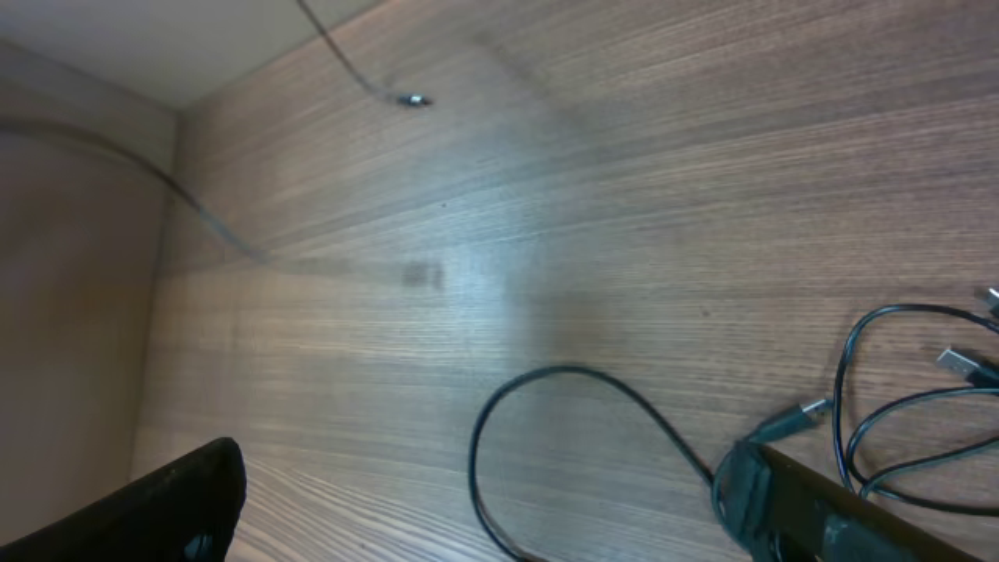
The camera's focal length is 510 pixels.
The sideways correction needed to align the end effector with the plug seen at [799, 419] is 16.4 centimetres to the right.
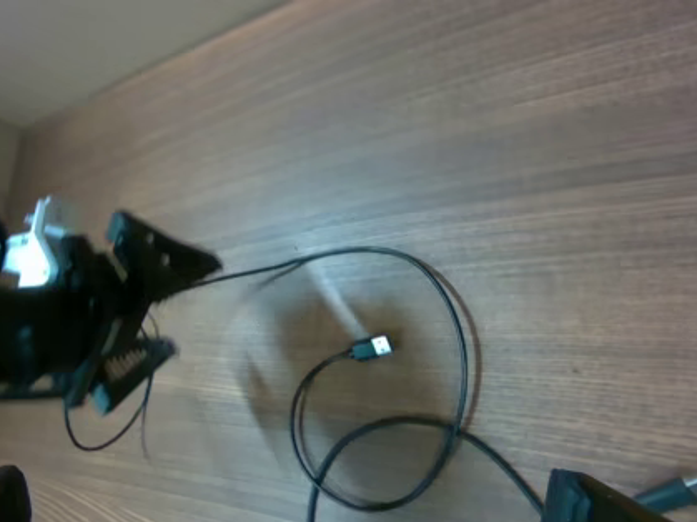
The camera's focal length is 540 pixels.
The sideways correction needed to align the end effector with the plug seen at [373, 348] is 5.3 centimetres to the right.
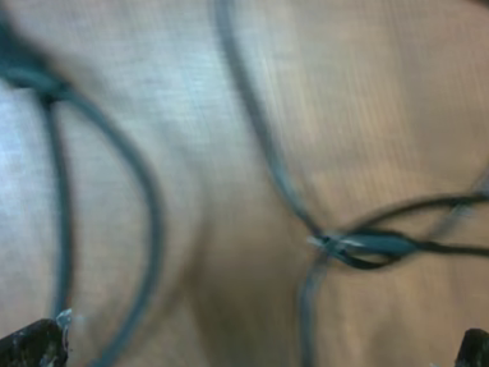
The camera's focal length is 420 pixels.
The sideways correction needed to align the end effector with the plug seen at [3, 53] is 8.7 centimetres to the left.
